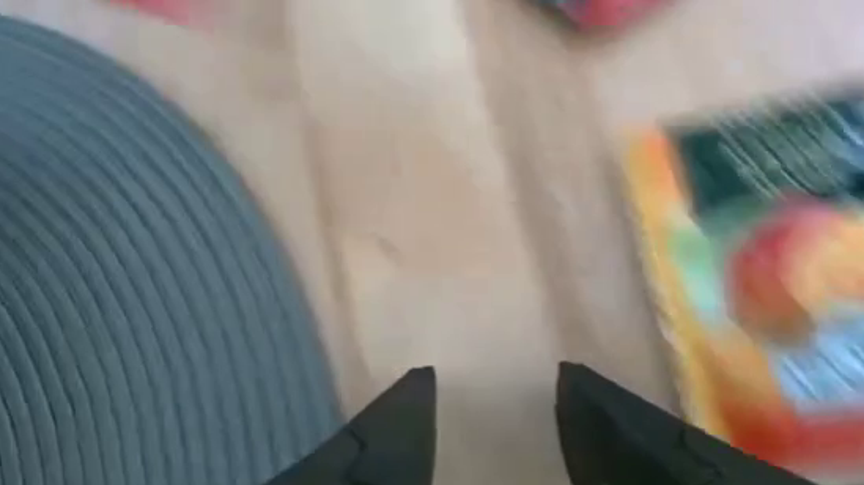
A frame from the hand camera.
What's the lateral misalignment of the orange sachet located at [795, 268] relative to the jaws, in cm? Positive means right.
+6.0
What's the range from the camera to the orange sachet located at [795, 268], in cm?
10.2
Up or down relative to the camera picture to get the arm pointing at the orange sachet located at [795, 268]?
up
